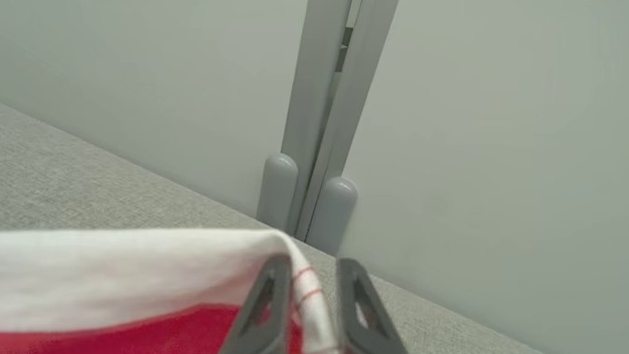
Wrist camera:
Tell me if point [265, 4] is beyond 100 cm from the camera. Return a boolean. false
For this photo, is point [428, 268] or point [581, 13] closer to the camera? point [581, 13]
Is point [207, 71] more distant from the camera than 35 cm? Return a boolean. true
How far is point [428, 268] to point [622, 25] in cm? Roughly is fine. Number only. 28
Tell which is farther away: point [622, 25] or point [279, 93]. point [279, 93]
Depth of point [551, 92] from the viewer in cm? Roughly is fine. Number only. 39
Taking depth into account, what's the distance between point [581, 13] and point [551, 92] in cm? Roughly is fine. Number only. 6
